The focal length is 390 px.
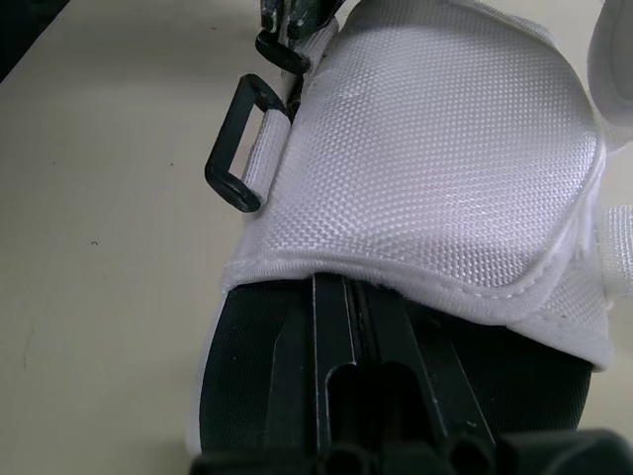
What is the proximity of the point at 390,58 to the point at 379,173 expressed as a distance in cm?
3.9

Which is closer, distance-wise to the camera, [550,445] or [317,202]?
[550,445]

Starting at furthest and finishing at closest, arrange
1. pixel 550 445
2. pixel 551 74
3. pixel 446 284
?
pixel 551 74 → pixel 446 284 → pixel 550 445

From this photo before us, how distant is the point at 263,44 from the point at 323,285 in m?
0.079

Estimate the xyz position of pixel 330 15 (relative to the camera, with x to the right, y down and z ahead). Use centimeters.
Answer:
(0.4, -6.5, 11.2)

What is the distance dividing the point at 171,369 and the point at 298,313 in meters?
0.052

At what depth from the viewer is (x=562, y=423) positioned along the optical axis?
0.275 ft

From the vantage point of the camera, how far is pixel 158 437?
9.4 centimetres

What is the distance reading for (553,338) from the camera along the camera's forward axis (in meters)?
0.084

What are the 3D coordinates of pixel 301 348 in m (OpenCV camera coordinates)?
(-0.003, 0.018, 0.063)

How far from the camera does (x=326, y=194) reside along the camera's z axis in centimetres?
8.3

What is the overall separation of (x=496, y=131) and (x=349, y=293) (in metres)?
0.058

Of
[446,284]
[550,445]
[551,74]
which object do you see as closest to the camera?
[550,445]

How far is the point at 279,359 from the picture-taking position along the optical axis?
6.3cm

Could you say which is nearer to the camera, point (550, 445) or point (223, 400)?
point (550, 445)

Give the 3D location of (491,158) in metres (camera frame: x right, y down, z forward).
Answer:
(0.041, -0.019, 0.091)

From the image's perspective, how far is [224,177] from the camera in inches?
3.43

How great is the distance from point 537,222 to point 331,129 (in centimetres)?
5.1

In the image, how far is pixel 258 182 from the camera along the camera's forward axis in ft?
0.298

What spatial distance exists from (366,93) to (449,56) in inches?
1.04

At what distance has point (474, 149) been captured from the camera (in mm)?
91

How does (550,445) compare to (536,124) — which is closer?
(550,445)

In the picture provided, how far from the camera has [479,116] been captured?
3.79 inches
